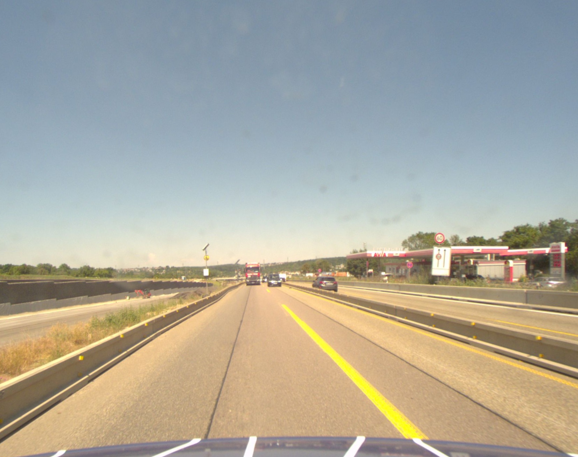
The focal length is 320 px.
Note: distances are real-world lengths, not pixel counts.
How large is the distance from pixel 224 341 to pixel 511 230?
93.4 m

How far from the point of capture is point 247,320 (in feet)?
36.7

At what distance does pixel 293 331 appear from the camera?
29.1 ft

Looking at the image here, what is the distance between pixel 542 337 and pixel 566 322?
355 centimetres

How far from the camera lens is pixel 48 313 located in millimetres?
38335

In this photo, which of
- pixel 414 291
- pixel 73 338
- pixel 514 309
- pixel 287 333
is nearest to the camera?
pixel 287 333

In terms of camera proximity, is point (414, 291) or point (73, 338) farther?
point (414, 291)

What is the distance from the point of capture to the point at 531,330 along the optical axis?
9566 millimetres

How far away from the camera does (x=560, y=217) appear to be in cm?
6852

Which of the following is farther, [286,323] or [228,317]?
[228,317]

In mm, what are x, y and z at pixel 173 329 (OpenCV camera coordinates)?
(-3707, 3154, 9406)

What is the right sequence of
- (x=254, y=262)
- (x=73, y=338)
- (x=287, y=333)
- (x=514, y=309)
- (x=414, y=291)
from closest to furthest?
(x=287, y=333)
(x=73, y=338)
(x=514, y=309)
(x=414, y=291)
(x=254, y=262)

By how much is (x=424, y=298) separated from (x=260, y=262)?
39647mm

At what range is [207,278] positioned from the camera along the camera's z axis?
64.0ft

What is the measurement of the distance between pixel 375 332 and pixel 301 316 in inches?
147

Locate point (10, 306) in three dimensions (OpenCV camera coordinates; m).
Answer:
(-38.68, 10.39, 38.92)

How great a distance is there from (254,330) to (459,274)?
44.1 m

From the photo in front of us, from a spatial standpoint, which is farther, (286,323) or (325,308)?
(325,308)

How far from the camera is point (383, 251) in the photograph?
177ft

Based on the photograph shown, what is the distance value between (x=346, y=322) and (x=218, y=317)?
5188mm

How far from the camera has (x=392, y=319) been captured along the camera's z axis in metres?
10.5

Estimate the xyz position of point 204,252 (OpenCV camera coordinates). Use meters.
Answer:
(-5.53, 1.49, 20.02)

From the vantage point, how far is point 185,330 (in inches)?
371
